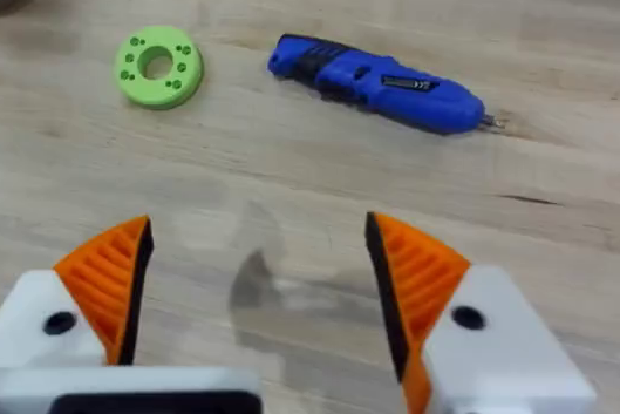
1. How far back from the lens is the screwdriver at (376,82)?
0.393 m
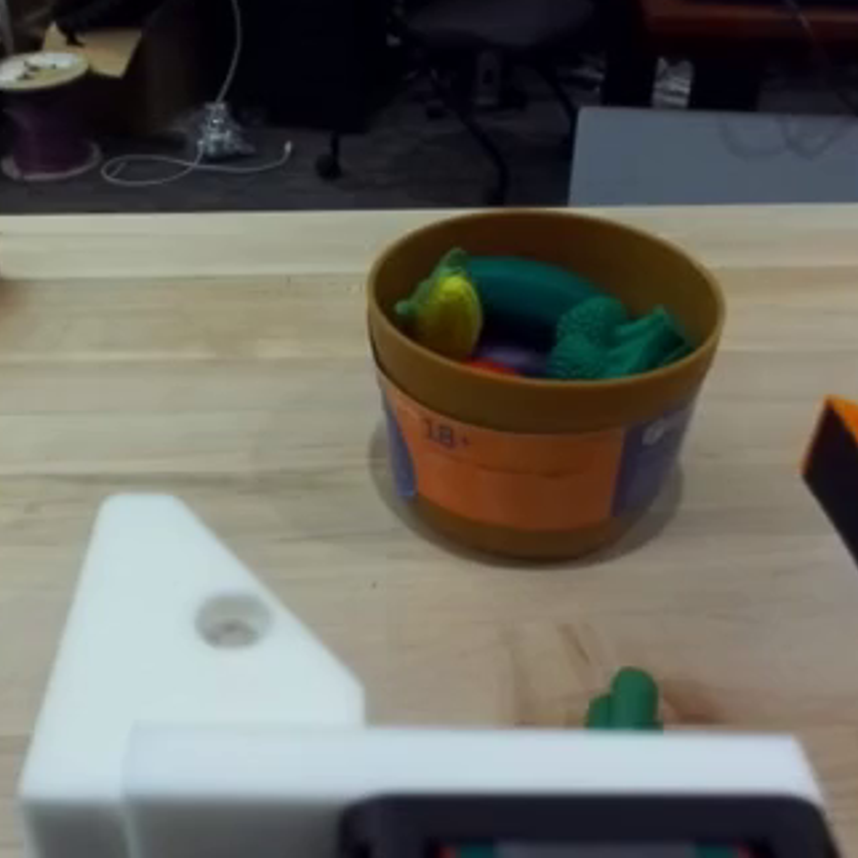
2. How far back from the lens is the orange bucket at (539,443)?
0.350 m
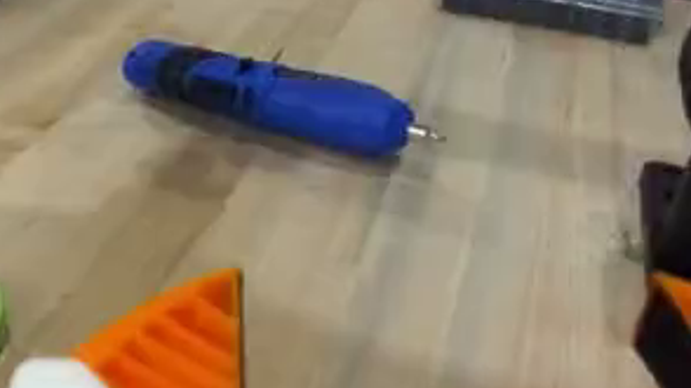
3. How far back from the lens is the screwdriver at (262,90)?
0.562 m
